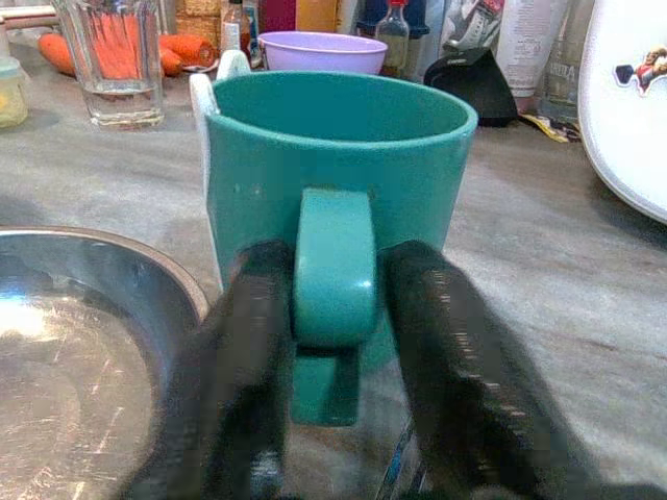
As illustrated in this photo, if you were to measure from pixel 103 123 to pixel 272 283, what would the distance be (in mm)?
356

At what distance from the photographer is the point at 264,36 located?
459 millimetres

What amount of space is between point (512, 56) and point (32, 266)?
44.5 cm

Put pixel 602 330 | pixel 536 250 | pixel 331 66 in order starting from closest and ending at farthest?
pixel 602 330 < pixel 536 250 < pixel 331 66

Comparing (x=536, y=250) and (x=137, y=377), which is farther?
(x=536, y=250)

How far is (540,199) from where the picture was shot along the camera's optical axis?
29.0 cm

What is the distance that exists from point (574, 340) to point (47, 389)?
0.194 meters

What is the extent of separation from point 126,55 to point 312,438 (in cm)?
33.8

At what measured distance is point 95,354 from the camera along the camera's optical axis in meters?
0.147

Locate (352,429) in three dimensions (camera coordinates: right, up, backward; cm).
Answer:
(0.6, -5.8, -13.3)

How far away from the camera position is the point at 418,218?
0.118 metres

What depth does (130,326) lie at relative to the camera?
0.156 m

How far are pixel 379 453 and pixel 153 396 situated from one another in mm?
73

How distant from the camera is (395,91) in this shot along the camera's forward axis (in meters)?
0.161

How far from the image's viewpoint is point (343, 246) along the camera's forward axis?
0.275 ft

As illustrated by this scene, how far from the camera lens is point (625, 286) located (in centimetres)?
20.9

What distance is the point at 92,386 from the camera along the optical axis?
0.448 feet

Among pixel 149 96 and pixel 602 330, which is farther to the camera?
pixel 149 96

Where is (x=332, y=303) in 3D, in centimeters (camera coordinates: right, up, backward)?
(0.0, -1.1, -7.7)

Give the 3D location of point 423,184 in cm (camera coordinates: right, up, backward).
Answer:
(2.3, 1.5, -11.0)

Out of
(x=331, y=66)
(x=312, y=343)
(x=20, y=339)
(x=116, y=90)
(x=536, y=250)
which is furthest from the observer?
(x=331, y=66)

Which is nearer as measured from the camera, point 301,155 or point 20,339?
point 301,155
